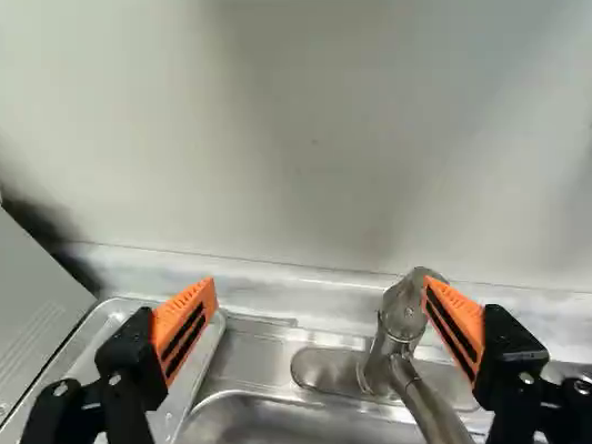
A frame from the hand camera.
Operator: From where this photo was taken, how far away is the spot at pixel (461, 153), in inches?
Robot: about 9.1 inches
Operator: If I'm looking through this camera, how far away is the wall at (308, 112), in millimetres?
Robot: about 238 millimetres
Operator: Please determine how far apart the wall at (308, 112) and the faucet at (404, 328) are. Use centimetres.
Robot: about 21.7 centimetres
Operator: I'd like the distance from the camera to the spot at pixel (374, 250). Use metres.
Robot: about 0.340 metres
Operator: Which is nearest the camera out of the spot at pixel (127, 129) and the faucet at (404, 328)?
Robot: the faucet at (404, 328)
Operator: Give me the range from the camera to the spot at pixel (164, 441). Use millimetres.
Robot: about 326 millimetres
